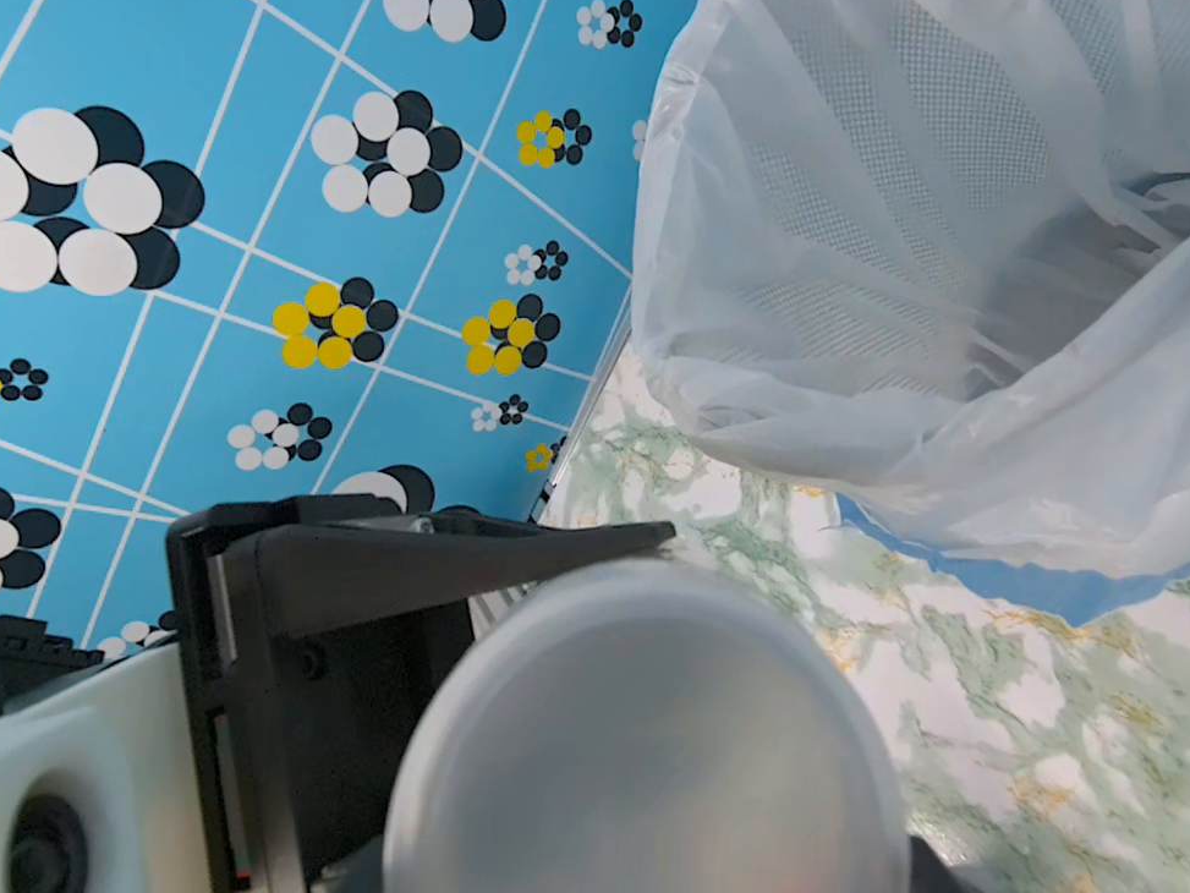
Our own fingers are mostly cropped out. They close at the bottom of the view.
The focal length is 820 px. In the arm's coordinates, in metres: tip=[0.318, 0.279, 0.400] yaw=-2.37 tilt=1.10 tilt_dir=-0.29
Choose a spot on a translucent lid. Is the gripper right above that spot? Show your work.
Translucent lid: at (650, 856)
Going straight down, the gripper lands at: (627, 884)
Gap right in the image ≈ 0.011 m
Gap up in the image ≈ 0.004 m
Image right, in the arm's axes = (cos(yaw), sin(yaw)) = (cos(-2.37), sin(-2.37)) = (-0.717, -0.697)
Image up, in the arm's axes = (-sin(yaw), cos(yaw)) = (0.697, -0.717)
Move = gap right × image right + gap up × image up = 0.011 × (-0.717, -0.697) + 0.004 × (0.697, -0.717) = (-0.005, -0.011) m
New position = tip + move = (0.318, 0.279) + (-0.005, -0.011) = (0.313, 0.268) m
Length of the move = √((-0.005)² + (-0.011)²) = 0.012 m
Lined up (within 0.02 m)? 0.012 < 0.02, so yes
